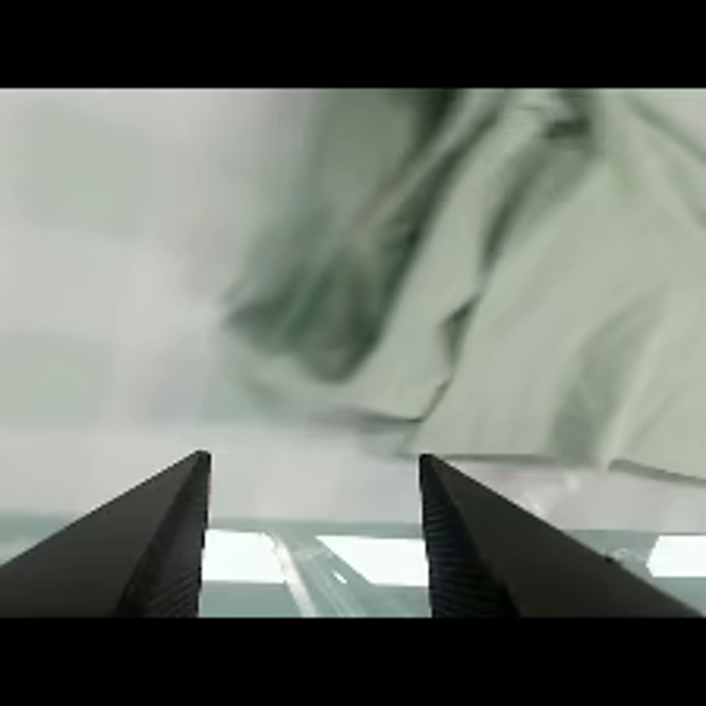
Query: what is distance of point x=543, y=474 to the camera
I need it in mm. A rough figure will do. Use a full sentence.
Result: The distance between the lens and point x=543, y=474 is 430 mm.
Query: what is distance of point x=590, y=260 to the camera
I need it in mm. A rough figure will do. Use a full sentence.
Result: The distance between the lens and point x=590, y=260 is 378 mm.
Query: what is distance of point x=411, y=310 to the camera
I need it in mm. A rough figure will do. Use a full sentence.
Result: The distance between the lens and point x=411, y=310 is 338 mm.
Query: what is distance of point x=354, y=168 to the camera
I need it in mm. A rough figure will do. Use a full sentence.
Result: The distance between the lens and point x=354, y=168 is 294 mm.
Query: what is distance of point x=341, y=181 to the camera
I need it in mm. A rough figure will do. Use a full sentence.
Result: The distance between the lens and point x=341, y=181 is 294 mm.
